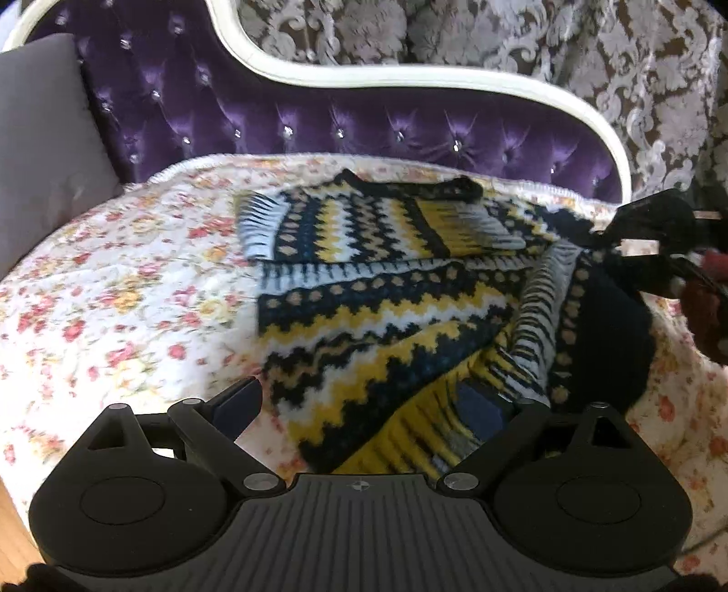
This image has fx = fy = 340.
Checking: how far is the purple tufted headboard at 364,123 from my camera right now? 0.503m.
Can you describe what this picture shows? A black gripper in the foreground faces a patterned knitted sweater in navy, yellow and grey laid on a bed, with another black gripper reaching in from the right.
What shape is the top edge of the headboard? A curved, sweeping line
Okay, the knitted sweater at 387,292 versus pixel 498,216: which one's closer to the camera? The knitted sweater at 387,292.
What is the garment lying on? It is lying on a bed with a floral cover.
